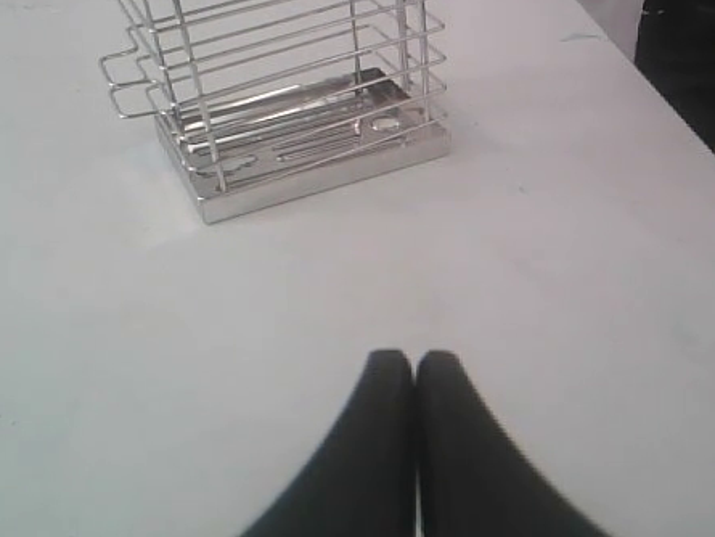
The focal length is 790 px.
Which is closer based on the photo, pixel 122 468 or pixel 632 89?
pixel 122 468

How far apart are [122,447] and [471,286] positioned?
17.6 centimetres

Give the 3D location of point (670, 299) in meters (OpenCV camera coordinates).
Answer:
(0.155, 0.016, 0.388)

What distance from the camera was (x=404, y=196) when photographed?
462 millimetres

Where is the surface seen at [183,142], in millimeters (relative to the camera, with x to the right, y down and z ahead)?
(-109, -80, 501)

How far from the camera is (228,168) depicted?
0.474 metres

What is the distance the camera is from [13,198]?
1.526 feet

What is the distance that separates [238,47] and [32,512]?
413 millimetres

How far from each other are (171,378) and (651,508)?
203 mm

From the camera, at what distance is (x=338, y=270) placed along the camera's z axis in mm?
411

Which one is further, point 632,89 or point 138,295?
point 632,89

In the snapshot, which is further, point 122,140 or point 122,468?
point 122,140

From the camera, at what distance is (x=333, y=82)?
0.552 meters

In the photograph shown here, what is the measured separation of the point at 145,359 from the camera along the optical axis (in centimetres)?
36.6

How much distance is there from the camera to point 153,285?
0.404m

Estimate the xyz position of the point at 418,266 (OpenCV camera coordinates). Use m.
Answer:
(0.032, -0.001, 0.413)

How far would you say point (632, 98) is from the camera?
55.0cm

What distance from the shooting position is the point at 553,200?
1.498ft

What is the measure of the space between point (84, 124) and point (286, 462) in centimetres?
31.0

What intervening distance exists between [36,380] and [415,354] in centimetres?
16.5

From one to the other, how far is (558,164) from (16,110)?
36.4 cm
